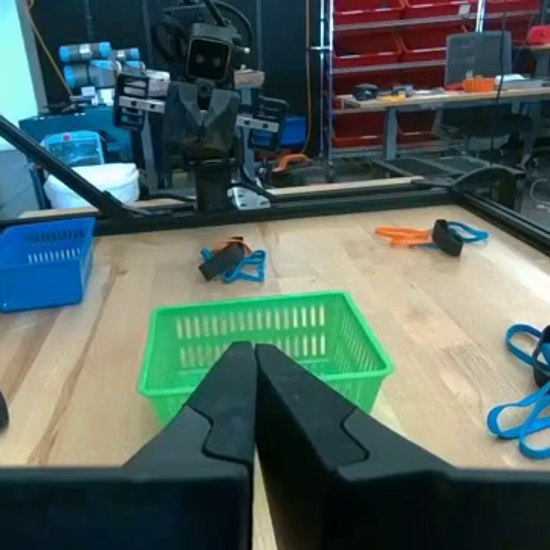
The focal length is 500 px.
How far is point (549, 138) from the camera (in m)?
3.464
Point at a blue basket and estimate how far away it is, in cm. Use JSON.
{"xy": [32, 268], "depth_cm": 50.3}
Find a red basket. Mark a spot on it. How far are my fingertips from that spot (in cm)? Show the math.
Where the fingertips would meet: pixel (259, 361), depth ≈ 10.9 cm
Red basket: pixel (365, 51), depth ≈ 355.8 cm
Forward = object depth - fingertip depth = 355.8 - 10.9 = 344.9 cm
Right of the fingertips ≈ 110.5 cm
Down from the fingertips ≈ -165.7 cm
Straight-line distance = sqrt(forward^2 + right^2 + down^2) = sqrt(344.9^2 + 110.5^2 + (-165.7)^2) = 398.3 cm
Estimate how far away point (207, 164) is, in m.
0.707
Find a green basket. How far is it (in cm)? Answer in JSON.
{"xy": [315, 323], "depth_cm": 38.7}
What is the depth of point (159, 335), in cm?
36.7
